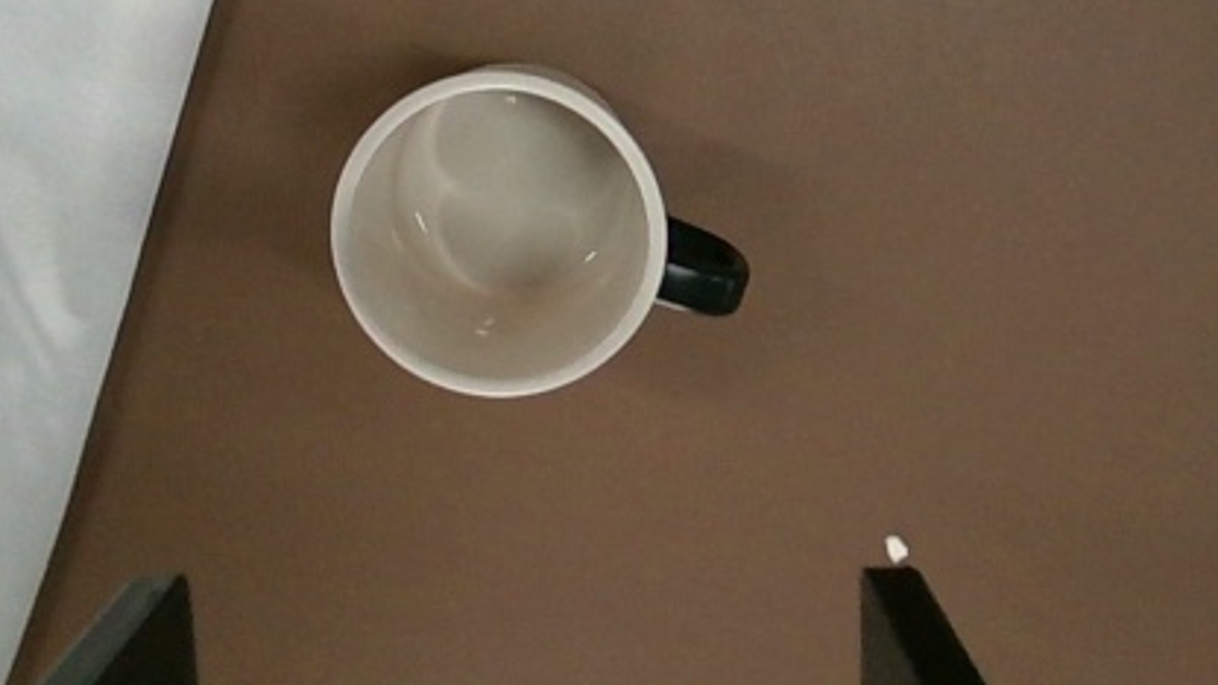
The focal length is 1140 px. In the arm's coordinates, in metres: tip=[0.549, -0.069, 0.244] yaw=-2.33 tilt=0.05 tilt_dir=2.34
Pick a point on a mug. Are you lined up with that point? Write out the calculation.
Mug: pixel (496, 238)
Where the gripper would land: (568, 228)
Offset right in the image ~ -0.026 m
Offset up in the image ~ -0.003 m
Image right, in the arm's axes = (cos(yaw), sin(yaw)) = (cos(-2.33), sin(-2.33)) = (-0.688, -0.725)
Image up, in the arm's axes = (-sin(yaw), cos(yaw)) = (0.725, -0.688)
Move = offset right * image right + offset up * image up = -0.026 * (-0.688, -0.725) + (-0.003) * (0.725, -0.688) = (0.016, 0.021) m
New position = tip + move = (0.549, -0.069) + (0.016, 0.021) = (0.565, -0.048) m
Distance to move = sqrt(0.016**2 + 0.021**2) = 0.026 m
Lined up (within 0.02 m)? 0.026 >= 0.02, so no
